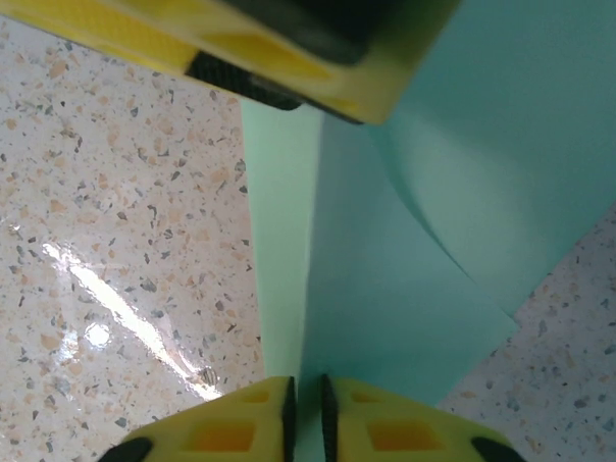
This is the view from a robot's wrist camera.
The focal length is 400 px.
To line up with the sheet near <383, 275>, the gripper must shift right.
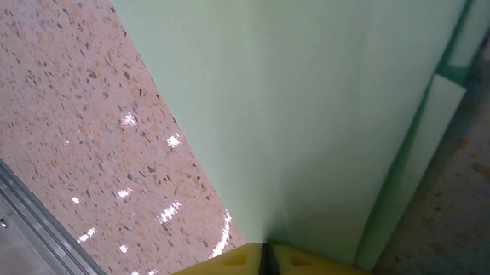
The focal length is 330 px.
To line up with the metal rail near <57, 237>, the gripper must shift left.
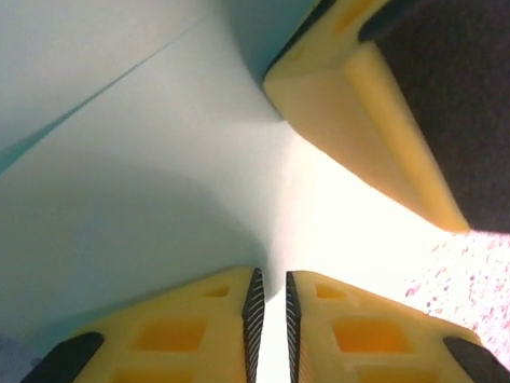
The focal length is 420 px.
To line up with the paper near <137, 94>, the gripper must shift left.
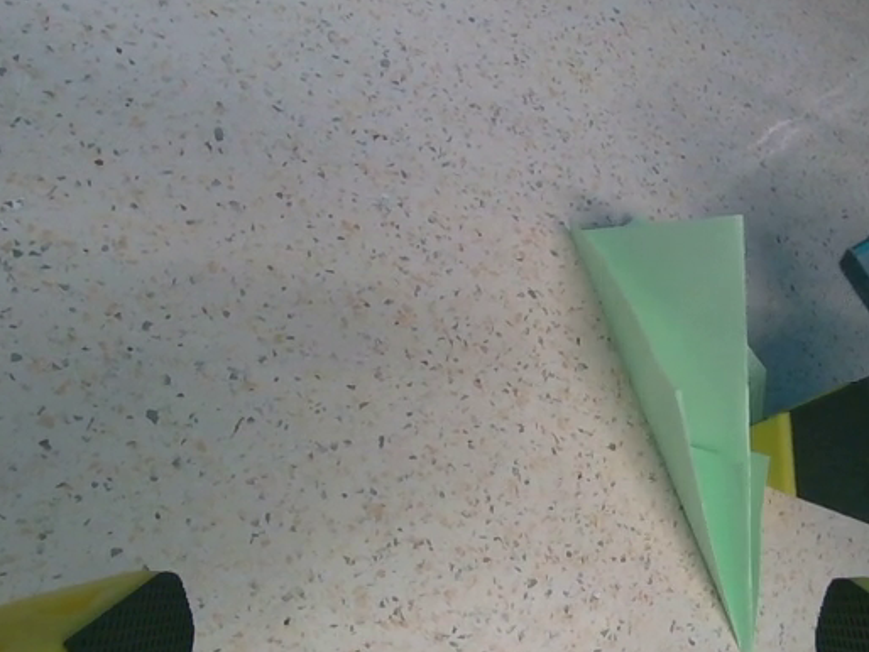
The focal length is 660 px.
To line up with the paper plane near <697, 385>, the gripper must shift right.
